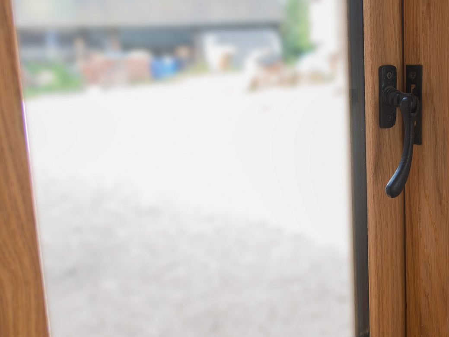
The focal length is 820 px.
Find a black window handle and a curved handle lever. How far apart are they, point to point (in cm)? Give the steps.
Black window handle: at (407, 115), depth ≈ 77.9 cm
Curved handle lever: at (408, 137), depth ≈ 78.1 cm
Gap across the image ≈ 2.1 cm
Depth gap = 78.1 - 77.9 = 0.2 cm
Distance = √(gap across the image² + depth gap²) = √(2.1² + 0.2²) = 2.1 cm
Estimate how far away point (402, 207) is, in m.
0.84
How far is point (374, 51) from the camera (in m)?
0.77
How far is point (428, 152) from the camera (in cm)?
81.0
